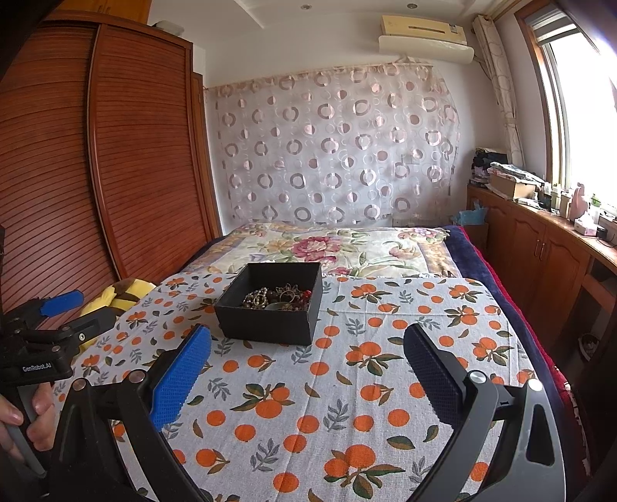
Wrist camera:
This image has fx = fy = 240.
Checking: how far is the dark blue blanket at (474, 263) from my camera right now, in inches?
The depth is 36.5in.
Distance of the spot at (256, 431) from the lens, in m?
Estimated at 0.185m.
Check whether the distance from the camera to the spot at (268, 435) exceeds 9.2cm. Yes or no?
yes
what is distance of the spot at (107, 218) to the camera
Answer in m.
0.699m, roughly.
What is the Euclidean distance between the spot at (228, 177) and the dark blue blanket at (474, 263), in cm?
Best guess: 225.2cm.
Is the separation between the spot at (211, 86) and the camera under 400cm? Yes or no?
yes
